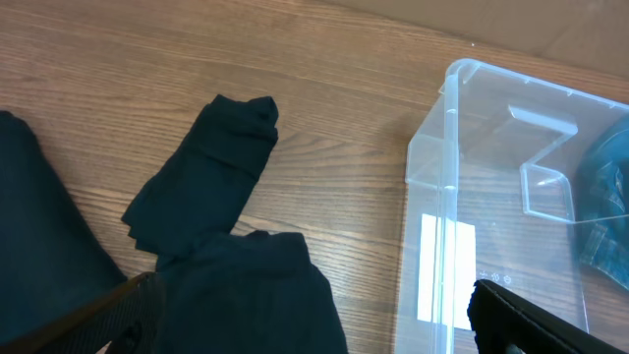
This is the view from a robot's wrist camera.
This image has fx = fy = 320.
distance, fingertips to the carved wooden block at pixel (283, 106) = not in frame
